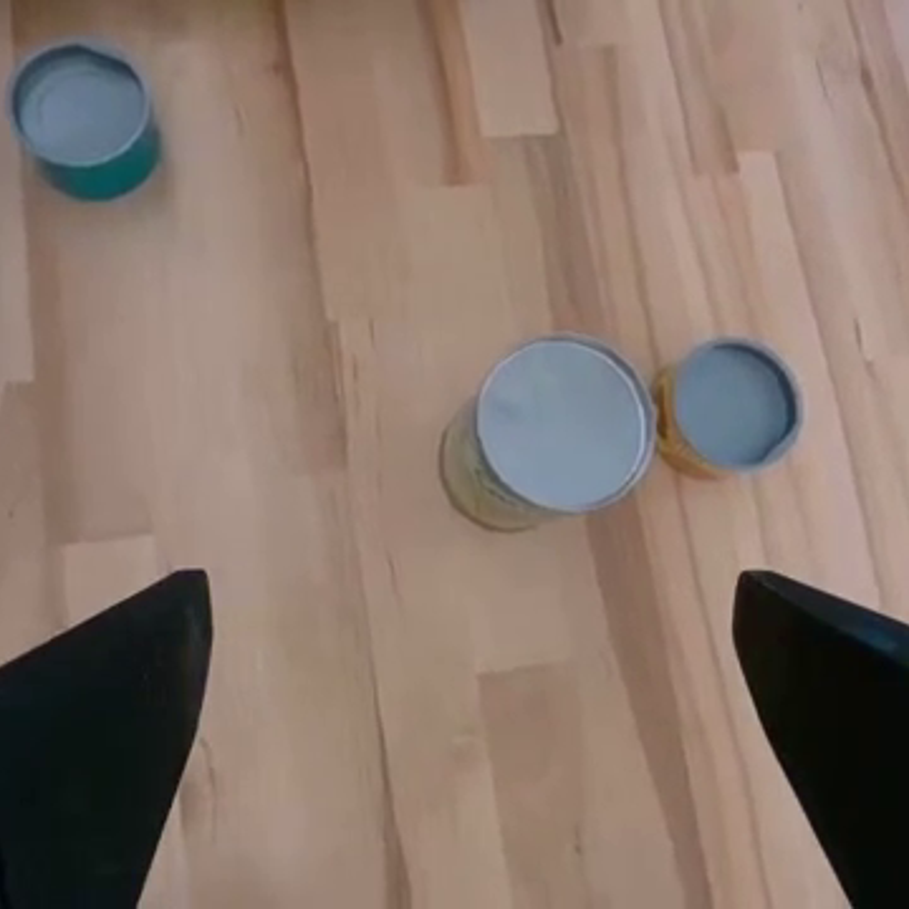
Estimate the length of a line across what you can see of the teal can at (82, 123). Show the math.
Actual size: about 6.1 cm
Opposite edges: (22, 138), (152, 106)
Size in pixels = sqrt((152 - 22)^2 + (138 - 106)^2) = 134 px
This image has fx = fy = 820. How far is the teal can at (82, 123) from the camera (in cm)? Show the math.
Depth = focal length * actual size / size in pixels = 820 * 6.1 / 134 = 37.3 cm
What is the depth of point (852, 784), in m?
0.08
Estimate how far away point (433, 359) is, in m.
0.41
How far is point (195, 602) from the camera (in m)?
0.10
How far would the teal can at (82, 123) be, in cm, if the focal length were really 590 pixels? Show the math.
Depth = focal length * actual size / size in pixels = 590 * 6.1 / 134 = 26.9 cm
